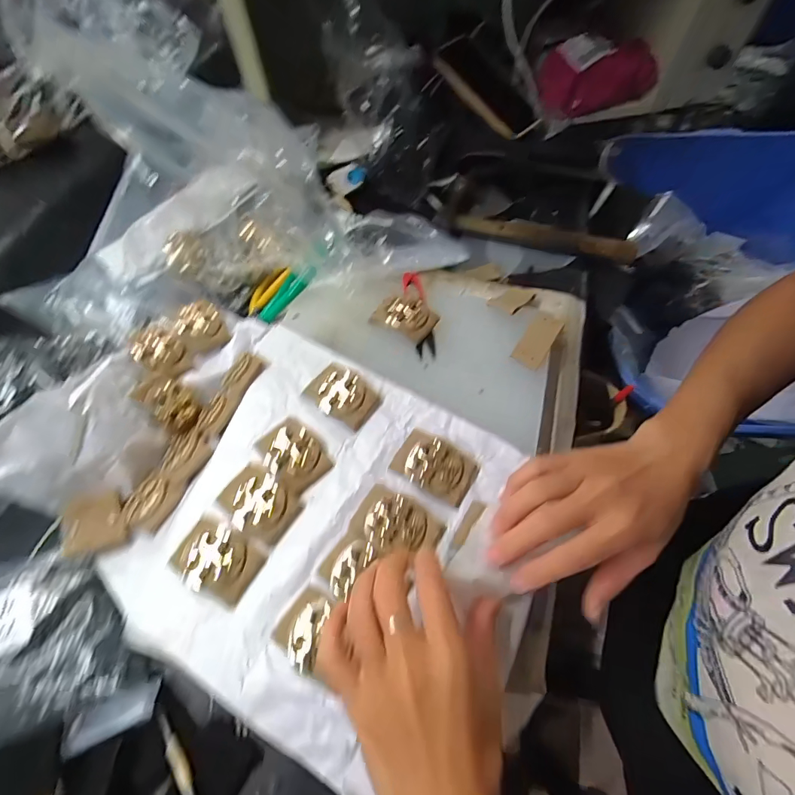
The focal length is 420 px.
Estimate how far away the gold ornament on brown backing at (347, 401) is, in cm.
37.0
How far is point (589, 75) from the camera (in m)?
0.572
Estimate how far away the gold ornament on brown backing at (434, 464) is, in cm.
33.9
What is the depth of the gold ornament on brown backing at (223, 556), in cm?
30.8
